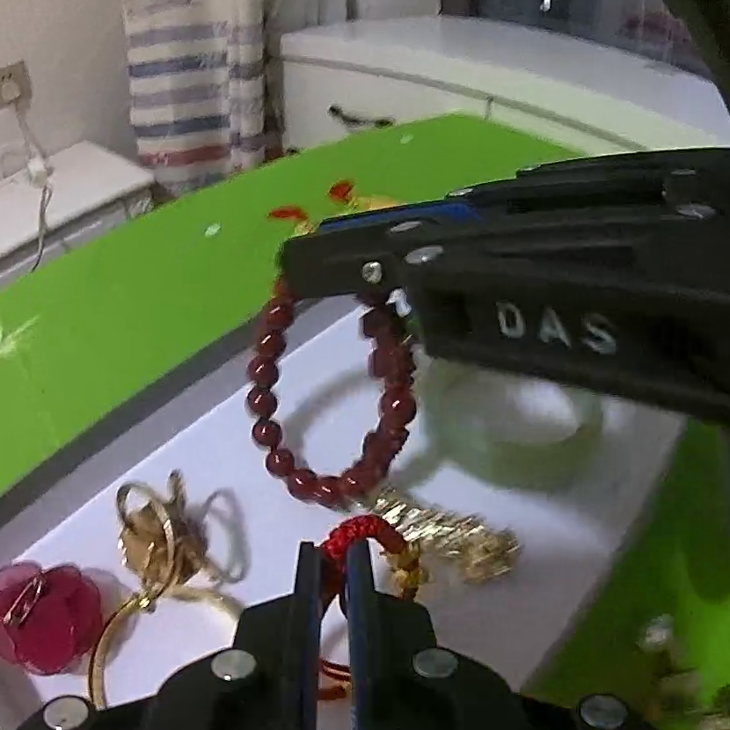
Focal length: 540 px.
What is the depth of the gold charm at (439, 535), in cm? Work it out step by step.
Actual size: about 5.7 cm
Edge pixels: (367, 505), (512, 566)
Apparent size = sqrt((512 - 367)^2 + (566 - 505)^2) = 157 px
Distance = focal length * actual size / apparent size = 540 * 5.7 / 157 = 19.6 cm
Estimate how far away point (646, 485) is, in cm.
19.3
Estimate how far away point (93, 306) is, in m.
0.303
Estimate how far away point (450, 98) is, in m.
0.525
